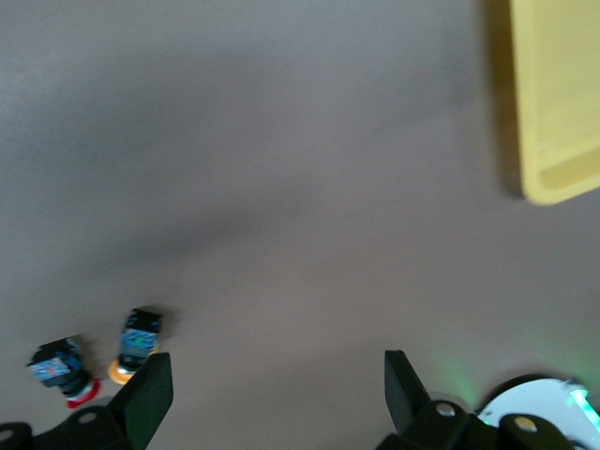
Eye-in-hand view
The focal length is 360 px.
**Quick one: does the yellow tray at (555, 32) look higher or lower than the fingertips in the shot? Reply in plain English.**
In the shot, the yellow tray at (555, 32) appears higher than the fingertips.

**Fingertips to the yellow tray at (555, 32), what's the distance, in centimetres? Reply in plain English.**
Right now, the yellow tray at (555, 32) is 34.6cm from the gripper tips.

